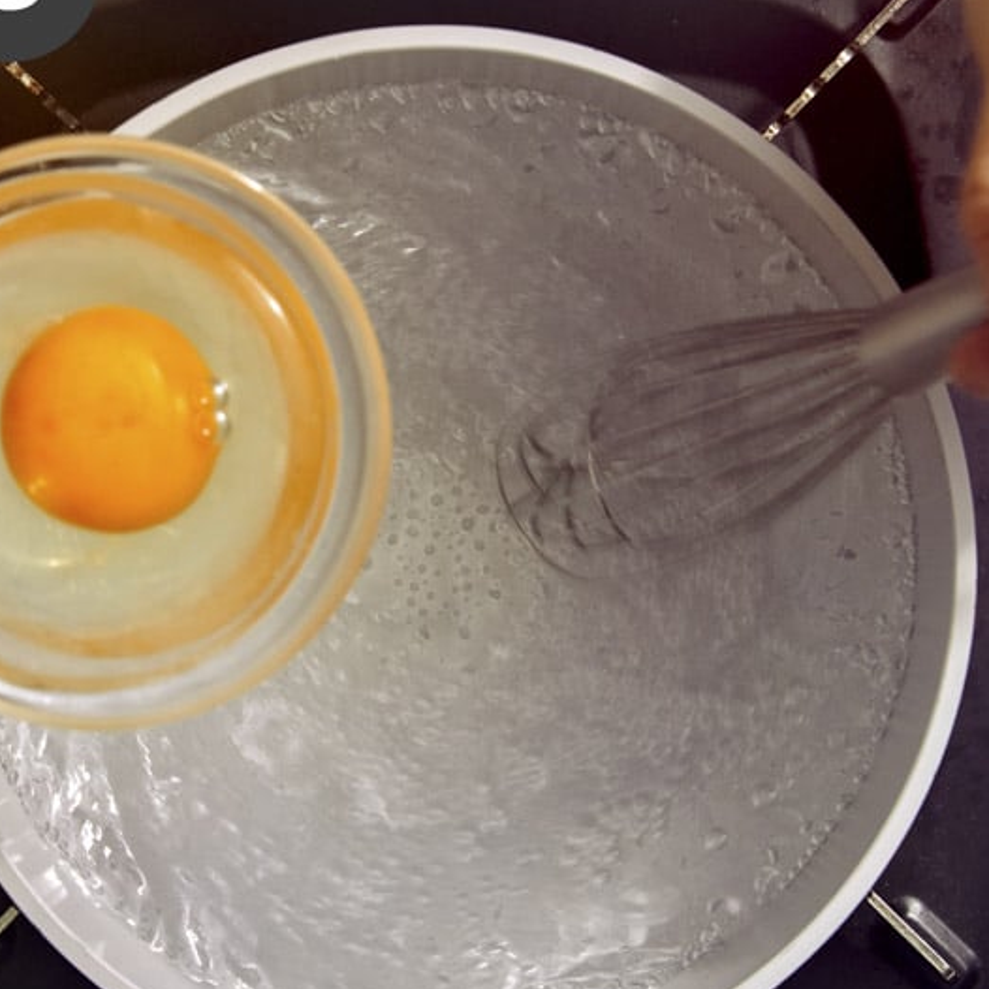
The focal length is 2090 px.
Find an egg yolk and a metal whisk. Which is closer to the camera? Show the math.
Egg yolk: at (111, 420), depth ≈ 33.6 cm
Metal whisk: at (724, 420), depth ≈ 41.1 cm
Compare the depths: 33.6 < 41.1
Closer: egg yolk
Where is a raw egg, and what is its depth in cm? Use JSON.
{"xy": [109, 435], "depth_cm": 33.5}
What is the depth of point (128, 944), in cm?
38.6
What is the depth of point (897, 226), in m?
0.401
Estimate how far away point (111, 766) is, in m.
0.395
